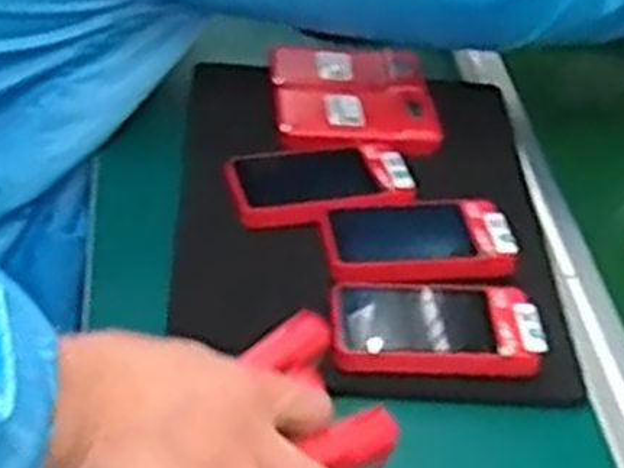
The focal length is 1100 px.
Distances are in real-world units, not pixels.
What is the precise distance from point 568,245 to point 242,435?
1.244 ft

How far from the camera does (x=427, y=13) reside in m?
0.769

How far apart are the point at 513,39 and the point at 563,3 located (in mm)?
45

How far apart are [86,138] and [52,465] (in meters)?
0.394

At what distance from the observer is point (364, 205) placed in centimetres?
73.7

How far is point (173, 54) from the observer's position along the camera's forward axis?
79.5 centimetres

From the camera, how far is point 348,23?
76.6 cm

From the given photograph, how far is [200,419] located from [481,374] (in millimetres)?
222

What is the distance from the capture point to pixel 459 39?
2.683ft

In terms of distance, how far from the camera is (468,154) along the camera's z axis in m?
0.809

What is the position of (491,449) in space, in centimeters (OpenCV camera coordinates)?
(10.0, 12.1, 61.1)

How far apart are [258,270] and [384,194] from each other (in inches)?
5.32

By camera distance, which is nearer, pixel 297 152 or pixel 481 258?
pixel 481 258

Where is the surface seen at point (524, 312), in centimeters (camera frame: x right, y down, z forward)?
(12.8, 4.7, 66.2)

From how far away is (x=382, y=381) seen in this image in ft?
2.050

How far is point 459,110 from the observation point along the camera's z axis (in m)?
0.865

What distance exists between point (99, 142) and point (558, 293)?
339 mm

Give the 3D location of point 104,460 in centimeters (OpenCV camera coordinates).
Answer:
(-8.3, 9.1, 44.1)

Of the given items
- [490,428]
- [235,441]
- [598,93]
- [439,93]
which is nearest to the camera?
[235,441]

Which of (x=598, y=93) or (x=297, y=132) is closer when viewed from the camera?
(x=297, y=132)

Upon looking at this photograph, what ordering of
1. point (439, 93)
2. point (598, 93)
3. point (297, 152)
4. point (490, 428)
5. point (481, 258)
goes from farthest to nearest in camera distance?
1. point (598, 93)
2. point (439, 93)
3. point (297, 152)
4. point (481, 258)
5. point (490, 428)

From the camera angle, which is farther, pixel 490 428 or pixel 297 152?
pixel 297 152

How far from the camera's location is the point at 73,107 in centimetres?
78.3
